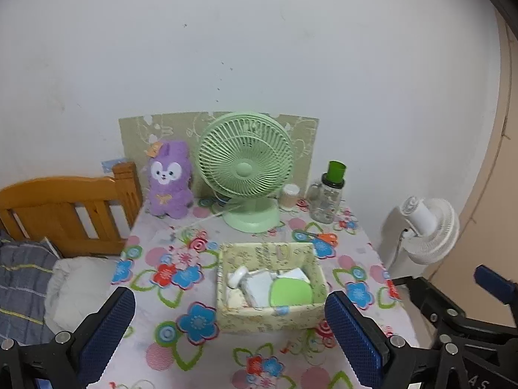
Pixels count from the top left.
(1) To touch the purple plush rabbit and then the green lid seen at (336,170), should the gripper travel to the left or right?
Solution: Right.
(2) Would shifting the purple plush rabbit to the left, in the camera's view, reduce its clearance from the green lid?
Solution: No.
